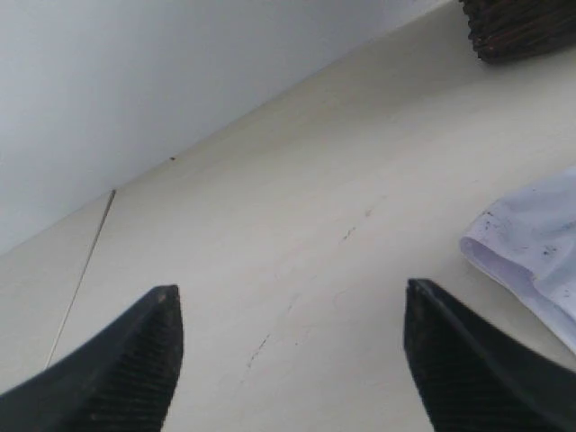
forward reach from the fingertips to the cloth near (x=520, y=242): 6.2 inches
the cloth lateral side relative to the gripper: Right
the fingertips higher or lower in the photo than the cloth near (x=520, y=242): Lower
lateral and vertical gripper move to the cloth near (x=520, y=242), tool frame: 5.8 inches right, then 2.2 inches down
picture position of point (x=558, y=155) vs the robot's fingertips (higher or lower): Higher
